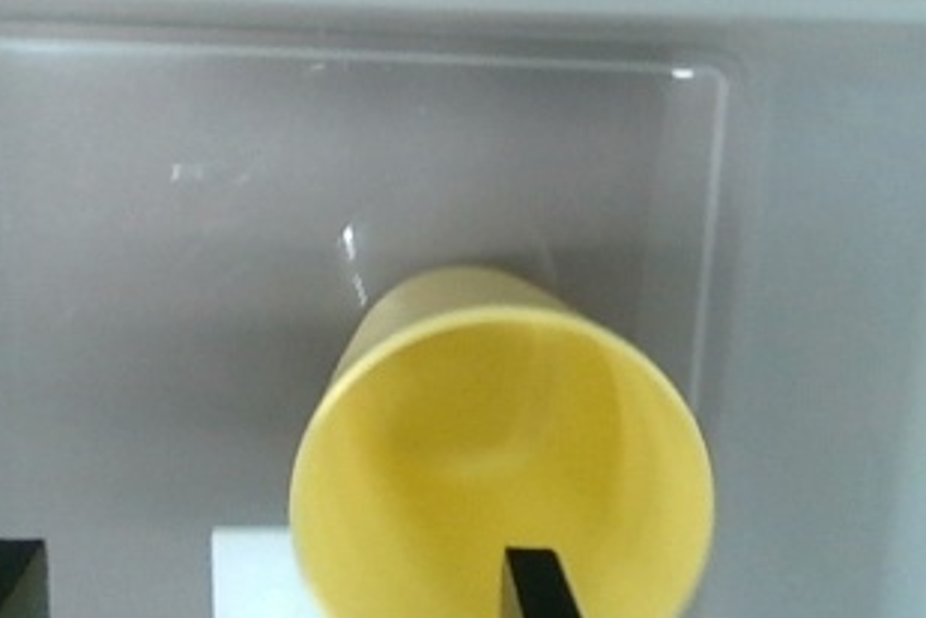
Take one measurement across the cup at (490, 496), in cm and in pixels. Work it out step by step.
Physical size ~ 7.6 cm
Edges: (296, 561), (696, 428)
Apparent size = sqrt((696 - 296)**2 + (561 - 428)**2) = 422 px
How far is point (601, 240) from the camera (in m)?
0.288
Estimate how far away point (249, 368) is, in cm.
29.4
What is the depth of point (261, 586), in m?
0.303
